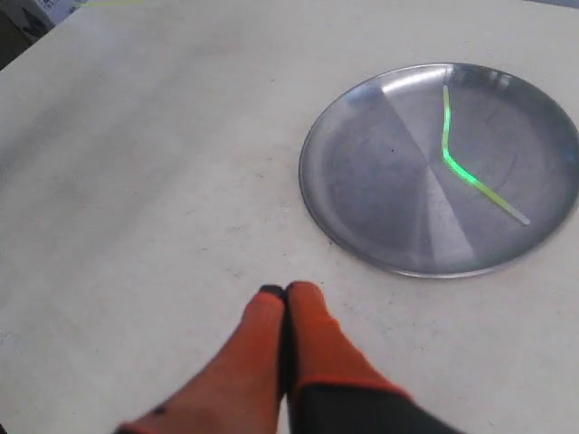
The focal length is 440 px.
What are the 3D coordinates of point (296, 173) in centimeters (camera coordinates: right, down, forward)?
(0.9, -3.0, 50.0)

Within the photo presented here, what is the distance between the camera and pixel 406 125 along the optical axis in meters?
0.497

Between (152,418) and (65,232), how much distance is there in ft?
1.765

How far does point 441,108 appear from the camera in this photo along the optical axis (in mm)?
498

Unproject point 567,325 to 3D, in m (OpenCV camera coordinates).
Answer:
(0.212, 0.096, 0.342)

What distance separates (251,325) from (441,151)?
0.416 meters

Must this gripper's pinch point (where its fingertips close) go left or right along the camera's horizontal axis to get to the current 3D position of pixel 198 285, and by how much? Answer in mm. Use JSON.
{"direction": "left", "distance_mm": 89}

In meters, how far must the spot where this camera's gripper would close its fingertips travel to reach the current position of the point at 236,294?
0.319

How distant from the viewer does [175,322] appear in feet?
1.409

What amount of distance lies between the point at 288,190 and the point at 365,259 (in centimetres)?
12.6

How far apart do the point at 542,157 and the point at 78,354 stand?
484 millimetres

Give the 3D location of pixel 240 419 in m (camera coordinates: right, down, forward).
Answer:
(-0.007, 0.030, 0.061)

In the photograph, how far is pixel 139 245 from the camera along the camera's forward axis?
0.496 metres

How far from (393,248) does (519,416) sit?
0.520ft

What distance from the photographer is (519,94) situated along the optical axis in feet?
1.534

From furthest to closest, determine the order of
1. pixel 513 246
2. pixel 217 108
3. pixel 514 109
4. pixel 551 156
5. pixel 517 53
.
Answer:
pixel 217 108 > pixel 517 53 > pixel 514 109 > pixel 551 156 > pixel 513 246

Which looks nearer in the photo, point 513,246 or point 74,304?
point 513,246

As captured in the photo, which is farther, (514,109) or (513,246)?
(514,109)

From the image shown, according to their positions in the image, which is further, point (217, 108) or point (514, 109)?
point (217, 108)

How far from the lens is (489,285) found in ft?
1.230

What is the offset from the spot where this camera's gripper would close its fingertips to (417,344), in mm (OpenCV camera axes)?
(105, 85, 242)

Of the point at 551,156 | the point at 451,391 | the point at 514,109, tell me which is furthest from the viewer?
the point at 514,109

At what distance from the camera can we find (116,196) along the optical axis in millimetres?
552

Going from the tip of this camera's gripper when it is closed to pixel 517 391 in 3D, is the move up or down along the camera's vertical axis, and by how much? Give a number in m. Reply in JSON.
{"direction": "down", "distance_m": 0.107}

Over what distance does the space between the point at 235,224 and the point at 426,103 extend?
0.834 feet

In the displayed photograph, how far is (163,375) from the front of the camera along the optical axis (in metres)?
0.401

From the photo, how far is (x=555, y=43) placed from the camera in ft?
1.687
